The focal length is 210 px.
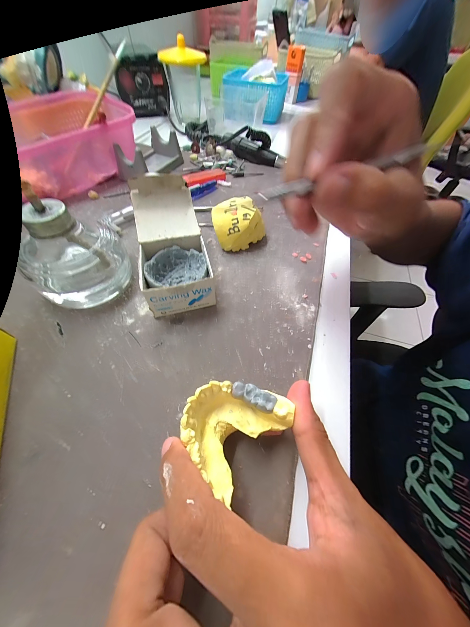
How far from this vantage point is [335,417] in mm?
145

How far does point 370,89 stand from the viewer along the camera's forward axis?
10.3cm

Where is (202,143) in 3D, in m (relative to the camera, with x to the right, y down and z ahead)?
(-0.057, -0.299, 0.372)

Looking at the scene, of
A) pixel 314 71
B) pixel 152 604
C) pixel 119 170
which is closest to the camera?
pixel 152 604

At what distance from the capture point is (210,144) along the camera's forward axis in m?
0.344

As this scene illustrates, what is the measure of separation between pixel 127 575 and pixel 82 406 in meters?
0.098

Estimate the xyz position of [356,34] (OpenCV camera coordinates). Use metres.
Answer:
(0.355, -0.818, 0.620)

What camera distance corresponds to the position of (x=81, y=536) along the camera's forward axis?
10.6 cm

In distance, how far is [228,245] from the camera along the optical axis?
21.9cm

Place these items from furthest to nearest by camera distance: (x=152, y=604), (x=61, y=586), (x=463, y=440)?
(x=463, y=440)
(x=61, y=586)
(x=152, y=604)

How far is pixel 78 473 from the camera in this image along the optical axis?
119 millimetres

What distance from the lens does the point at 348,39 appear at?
60.4 cm

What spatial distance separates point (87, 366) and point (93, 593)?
0.114 m

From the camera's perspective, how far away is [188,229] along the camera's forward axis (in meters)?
0.188

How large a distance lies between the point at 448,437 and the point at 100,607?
0.286 m

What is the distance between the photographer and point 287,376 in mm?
157

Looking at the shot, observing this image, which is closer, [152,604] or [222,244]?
[152,604]

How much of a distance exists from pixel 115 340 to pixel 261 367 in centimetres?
11.6

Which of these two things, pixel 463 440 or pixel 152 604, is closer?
pixel 152 604

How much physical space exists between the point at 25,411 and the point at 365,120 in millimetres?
267

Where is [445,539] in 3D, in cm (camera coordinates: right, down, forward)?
(16.5, 17.7, 16.6)

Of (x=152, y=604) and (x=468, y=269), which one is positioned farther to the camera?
(x=468, y=269)

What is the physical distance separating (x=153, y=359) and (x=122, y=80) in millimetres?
581
